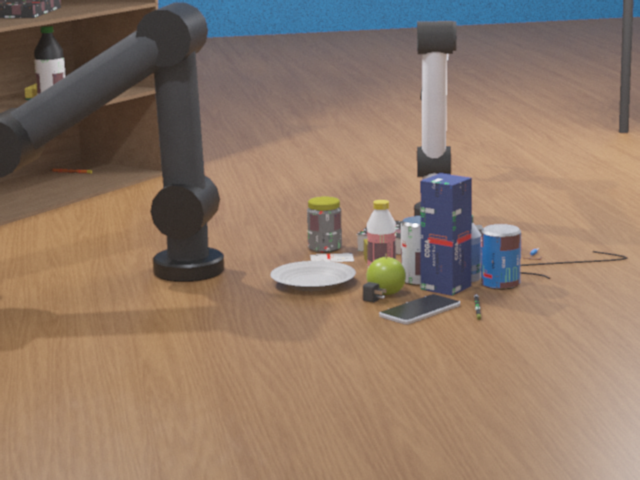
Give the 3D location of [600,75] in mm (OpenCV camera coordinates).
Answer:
(983, -577, 5013)

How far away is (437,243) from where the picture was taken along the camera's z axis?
2.658m

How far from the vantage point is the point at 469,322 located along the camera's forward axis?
2521 millimetres

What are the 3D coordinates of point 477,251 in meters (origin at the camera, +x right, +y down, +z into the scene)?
(0.301, 0.022, 2.736)

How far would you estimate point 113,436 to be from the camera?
207.4 cm

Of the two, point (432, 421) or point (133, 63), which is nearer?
point (432, 421)

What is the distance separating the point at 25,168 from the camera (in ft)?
12.060

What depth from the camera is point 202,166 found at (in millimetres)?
2784

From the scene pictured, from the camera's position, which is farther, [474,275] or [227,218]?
[227,218]

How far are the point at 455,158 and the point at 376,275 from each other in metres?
1.203

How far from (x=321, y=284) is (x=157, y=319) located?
1.127 ft

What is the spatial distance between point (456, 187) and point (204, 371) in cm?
61.5

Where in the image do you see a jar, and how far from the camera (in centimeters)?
[324,224], 293.9 centimeters

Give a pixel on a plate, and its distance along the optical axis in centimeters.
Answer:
(313,275), 279.8 centimeters

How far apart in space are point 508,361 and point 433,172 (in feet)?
2.890

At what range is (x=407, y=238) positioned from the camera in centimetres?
271.1

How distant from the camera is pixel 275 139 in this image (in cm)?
408.2

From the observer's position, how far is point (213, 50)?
19.098 ft

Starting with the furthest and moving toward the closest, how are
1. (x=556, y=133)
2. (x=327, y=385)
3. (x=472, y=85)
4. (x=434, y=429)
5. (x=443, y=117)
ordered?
(x=472, y=85) → (x=556, y=133) → (x=443, y=117) → (x=327, y=385) → (x=434, y=429)
